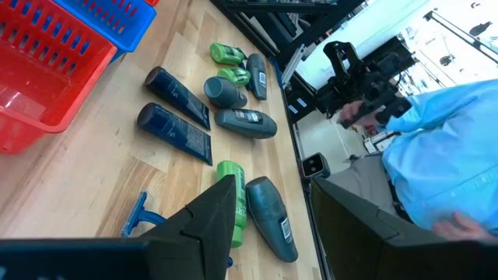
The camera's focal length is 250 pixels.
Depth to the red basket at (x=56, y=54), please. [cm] Roughly 20.4cm from the viewpoint.
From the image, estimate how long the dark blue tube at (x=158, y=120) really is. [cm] around 8.2cm
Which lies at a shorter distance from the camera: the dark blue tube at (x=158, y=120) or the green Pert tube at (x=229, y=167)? That would be the dark blue tube.
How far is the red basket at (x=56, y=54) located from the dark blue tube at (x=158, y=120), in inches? Approximately 3.7in.
